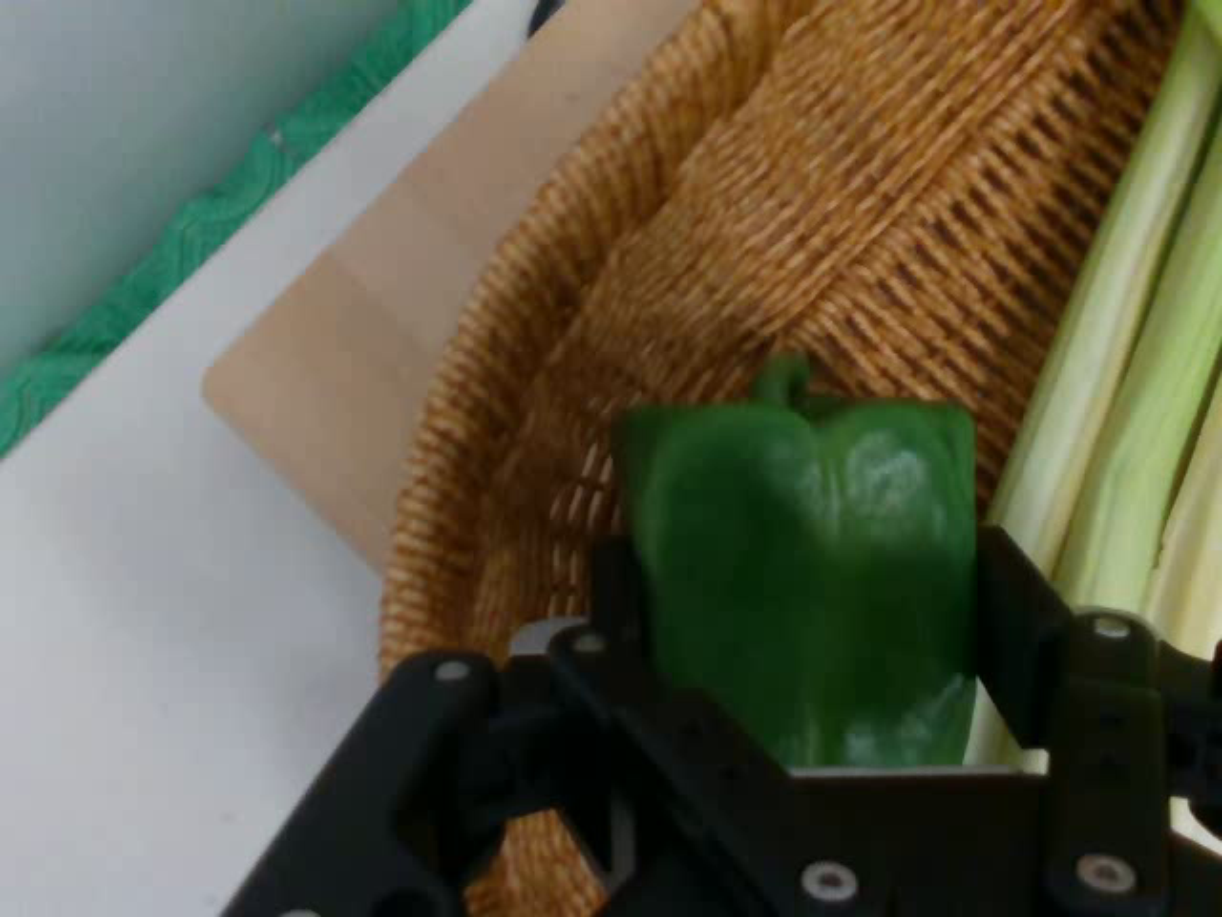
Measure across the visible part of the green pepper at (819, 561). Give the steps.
Real size ≈ 5.1 cm
Opposite edges: (642, 565), (972, 559)
Size in the image = √((972 − 642)² + (565 − 559)²) = 330 px
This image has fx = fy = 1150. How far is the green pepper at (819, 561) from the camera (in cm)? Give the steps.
Distance = focal length × real size / size in the image = 1150 × 5.1 / 330 = 17.8 cm
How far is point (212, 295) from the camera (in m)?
0.292
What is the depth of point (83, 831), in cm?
28.2
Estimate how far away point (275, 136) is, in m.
0.533
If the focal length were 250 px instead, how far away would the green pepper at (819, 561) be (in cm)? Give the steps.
Distance = focal length × real size / size in the image = 250 × 5.1 / 330 = 3.9 cm
